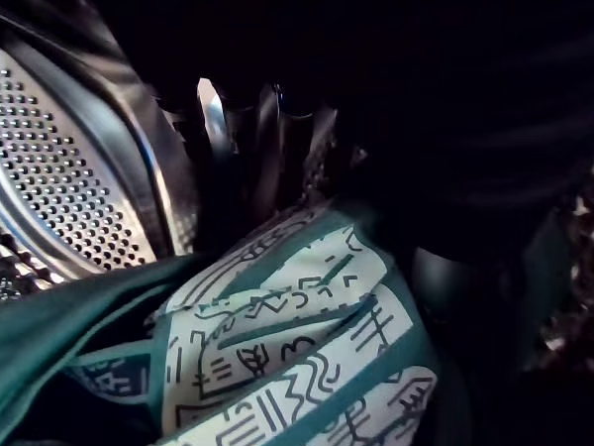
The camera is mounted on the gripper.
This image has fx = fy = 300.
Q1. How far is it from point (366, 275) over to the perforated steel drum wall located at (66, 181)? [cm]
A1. 42.8

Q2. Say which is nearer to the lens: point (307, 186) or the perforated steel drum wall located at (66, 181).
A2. point (307, 186)

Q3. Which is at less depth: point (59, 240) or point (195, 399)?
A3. point (195, 399)

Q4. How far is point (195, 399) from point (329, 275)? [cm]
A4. 4.3

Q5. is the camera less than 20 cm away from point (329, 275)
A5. Yes

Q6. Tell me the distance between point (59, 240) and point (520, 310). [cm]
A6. 50.5

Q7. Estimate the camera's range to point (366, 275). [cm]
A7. 6.9

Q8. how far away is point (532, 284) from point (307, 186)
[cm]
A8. 8.6

